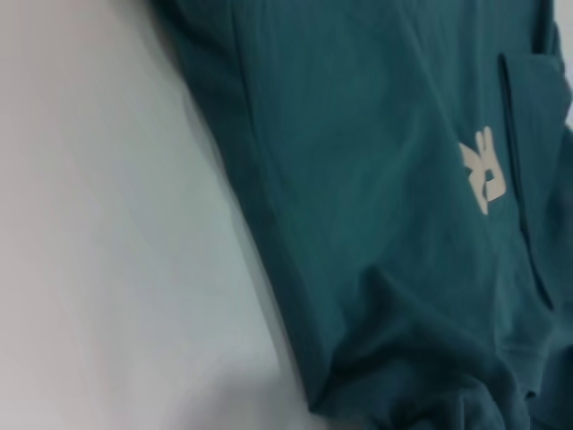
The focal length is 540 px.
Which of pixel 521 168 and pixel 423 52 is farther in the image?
pixel 521 168

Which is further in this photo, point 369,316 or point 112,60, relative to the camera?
point 369,316

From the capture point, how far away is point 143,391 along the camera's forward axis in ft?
0.55

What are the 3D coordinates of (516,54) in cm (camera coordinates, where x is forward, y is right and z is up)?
(41.1, 17.6, 12.3)

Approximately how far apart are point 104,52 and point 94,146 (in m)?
0.03

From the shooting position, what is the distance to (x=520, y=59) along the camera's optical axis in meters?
0.41

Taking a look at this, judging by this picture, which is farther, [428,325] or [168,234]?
[428,325]

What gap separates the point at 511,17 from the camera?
41.8 centimetres

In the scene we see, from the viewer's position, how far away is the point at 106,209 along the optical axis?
16.5 centimetres

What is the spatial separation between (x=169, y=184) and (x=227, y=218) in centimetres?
2.7

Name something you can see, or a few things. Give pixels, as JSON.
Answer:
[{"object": "shirt", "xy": [376, 224]}]

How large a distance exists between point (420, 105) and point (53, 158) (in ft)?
0.60

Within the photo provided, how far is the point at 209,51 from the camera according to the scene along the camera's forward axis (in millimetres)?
193

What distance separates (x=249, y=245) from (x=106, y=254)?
0.06 m

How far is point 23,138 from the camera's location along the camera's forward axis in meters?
0.15

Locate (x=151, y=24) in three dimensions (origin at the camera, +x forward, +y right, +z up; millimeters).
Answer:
(186, -44, 66)

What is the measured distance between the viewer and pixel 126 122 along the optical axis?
6.71 inches

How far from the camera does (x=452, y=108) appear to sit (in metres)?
0.33
